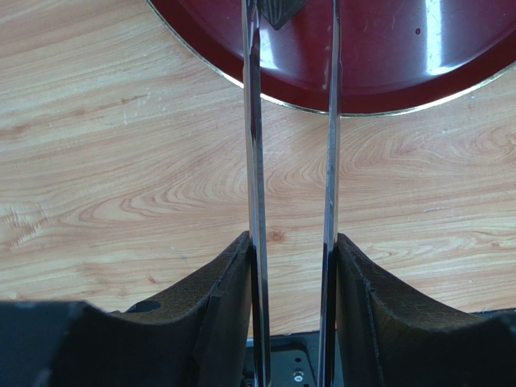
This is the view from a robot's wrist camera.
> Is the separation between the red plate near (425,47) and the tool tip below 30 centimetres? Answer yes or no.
Yes
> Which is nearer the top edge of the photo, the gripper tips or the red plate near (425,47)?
The red plate near (425,47)
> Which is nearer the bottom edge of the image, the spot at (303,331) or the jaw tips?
The spot at (303,331)
